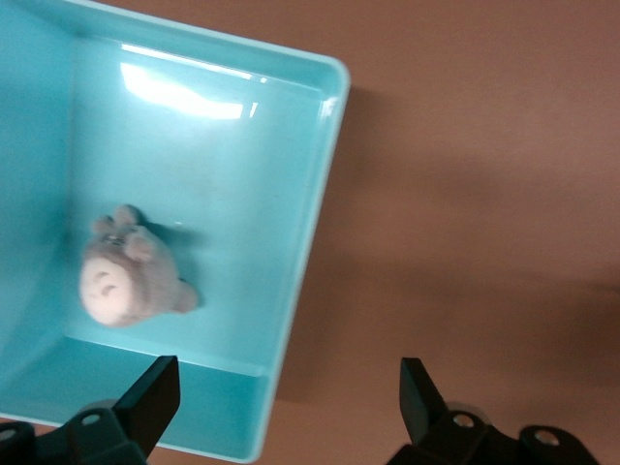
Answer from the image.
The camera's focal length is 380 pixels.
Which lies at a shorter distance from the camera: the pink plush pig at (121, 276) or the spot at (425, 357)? pink plush pig at (121, 276)
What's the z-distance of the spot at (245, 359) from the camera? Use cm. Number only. 39.8
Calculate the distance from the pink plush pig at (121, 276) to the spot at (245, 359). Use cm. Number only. 16.4
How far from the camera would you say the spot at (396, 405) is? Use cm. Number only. 41.3
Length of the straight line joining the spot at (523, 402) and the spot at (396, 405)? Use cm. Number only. 14.0
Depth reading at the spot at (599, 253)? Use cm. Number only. 36.0
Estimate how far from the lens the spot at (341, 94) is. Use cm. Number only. 22.4
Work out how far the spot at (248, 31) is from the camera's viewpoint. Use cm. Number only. 30.8
